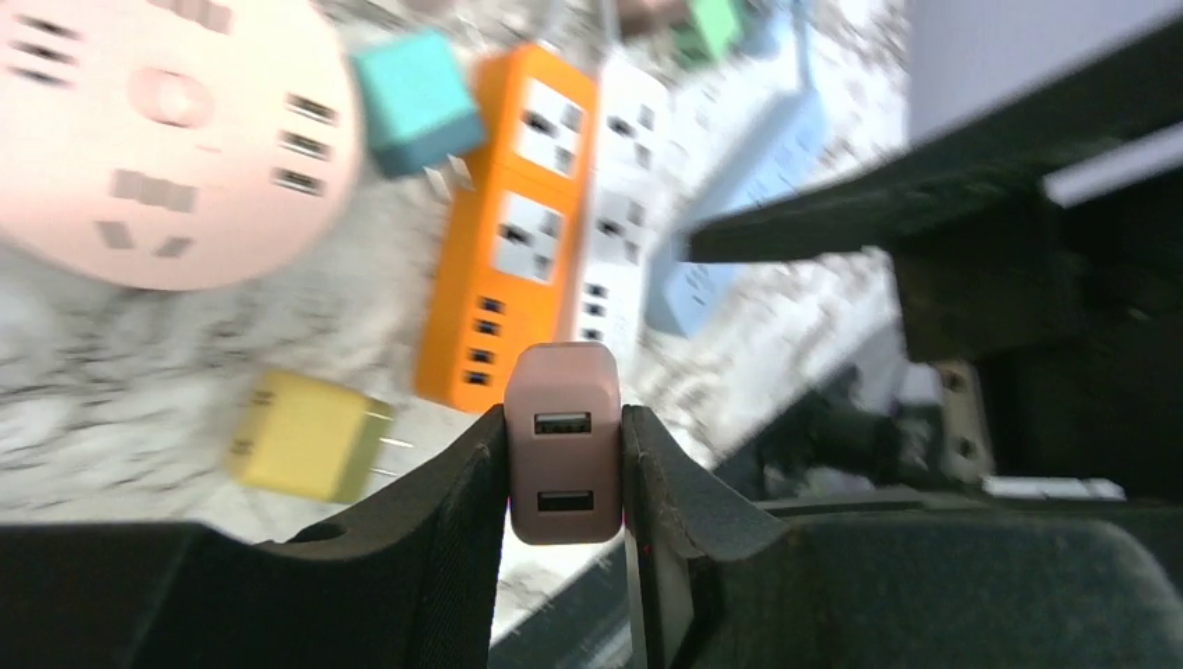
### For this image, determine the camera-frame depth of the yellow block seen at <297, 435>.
about 20.8 centimeters

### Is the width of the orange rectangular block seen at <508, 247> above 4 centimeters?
yes

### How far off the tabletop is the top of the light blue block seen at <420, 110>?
about 2.7 centimeters

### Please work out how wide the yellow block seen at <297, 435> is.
about 4.6 centimeters

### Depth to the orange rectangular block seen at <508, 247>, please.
about 25.7 centimeters

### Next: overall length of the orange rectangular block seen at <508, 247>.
about 15.7 centimeters

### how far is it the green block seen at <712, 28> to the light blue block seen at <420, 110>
about 20.3 centimeters

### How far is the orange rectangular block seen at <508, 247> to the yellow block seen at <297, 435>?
about 11.0 centimeters

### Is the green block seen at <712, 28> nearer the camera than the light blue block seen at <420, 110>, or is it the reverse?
the light blue block

